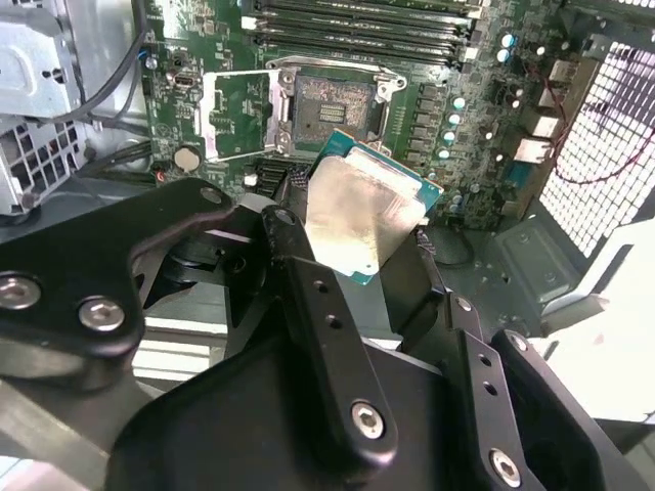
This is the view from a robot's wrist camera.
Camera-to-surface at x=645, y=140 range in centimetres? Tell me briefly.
About 20.6 cm from the camera.

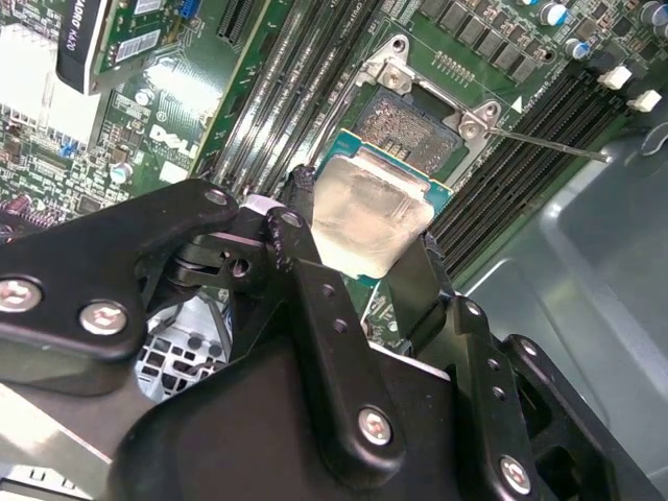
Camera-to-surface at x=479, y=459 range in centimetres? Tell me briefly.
About 6.7 cm from the camera.

